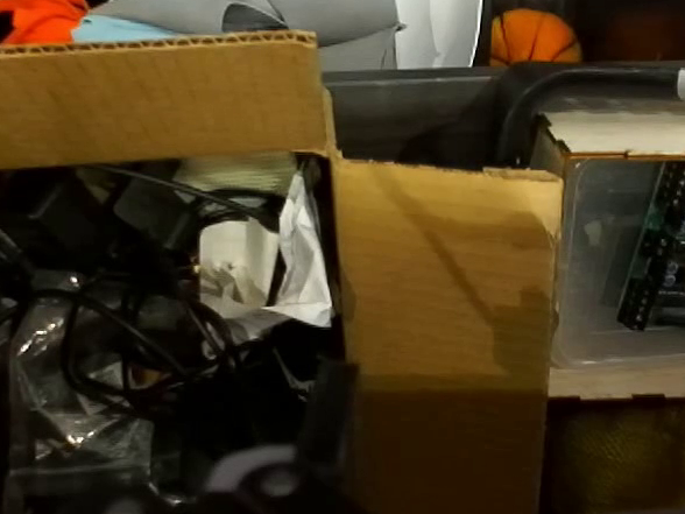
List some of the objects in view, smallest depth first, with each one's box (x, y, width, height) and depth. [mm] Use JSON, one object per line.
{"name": "white paper", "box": [200, 176, 133, 163], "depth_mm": 431}
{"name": "clear plastic bag", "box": [8, 274, 146, 221], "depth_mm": 434}
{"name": "orange basketball", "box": [490, 8, 91, 58], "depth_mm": 995}

